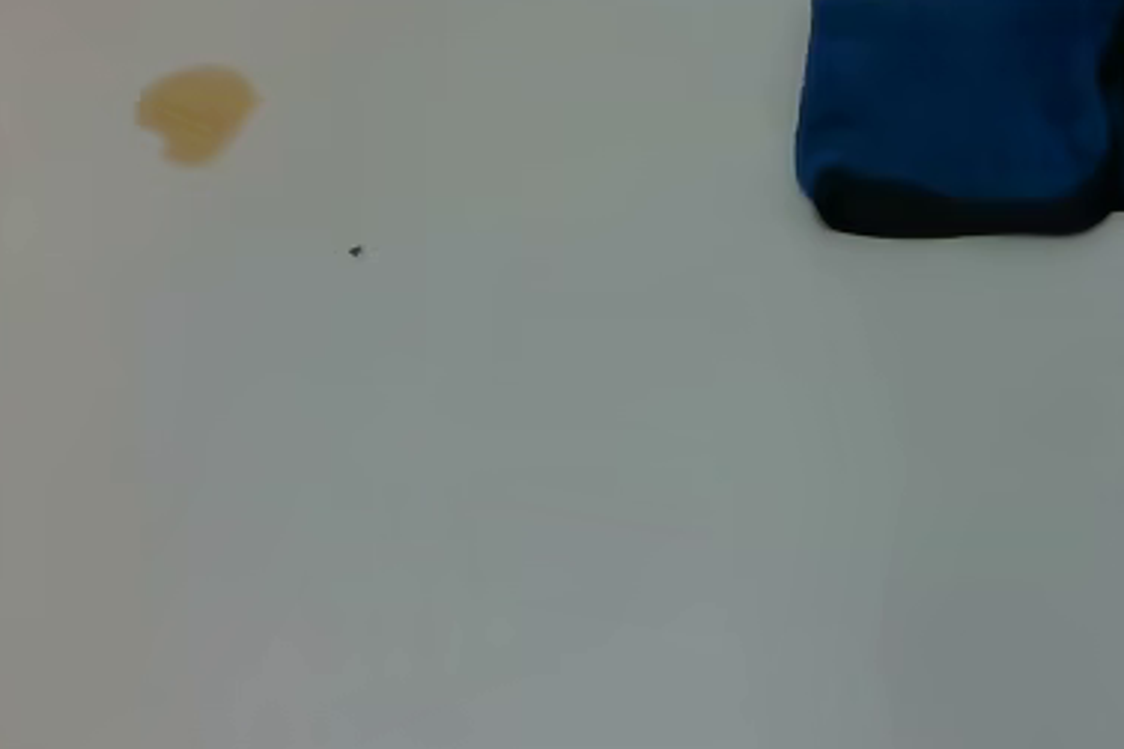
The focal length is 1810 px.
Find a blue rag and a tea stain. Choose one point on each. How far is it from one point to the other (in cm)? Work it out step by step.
Blue rag: pixel (973, 99), depth ≈ 62.2 cm
Tea stain: pixel (192, 111), depth ≈ 63.7 cm
Difference across the image ≈ 27.1 cm
Depth difference = 63.7 - 62.2 = 1.5 cm
Total distance = sqrt(difference across the image^2 + depth difference^2) = sqrt(27.1^2 + 1.5^2) = 27.1 cm
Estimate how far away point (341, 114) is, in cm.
63.5
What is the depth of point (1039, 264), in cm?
59.4
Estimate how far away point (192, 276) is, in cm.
59.7
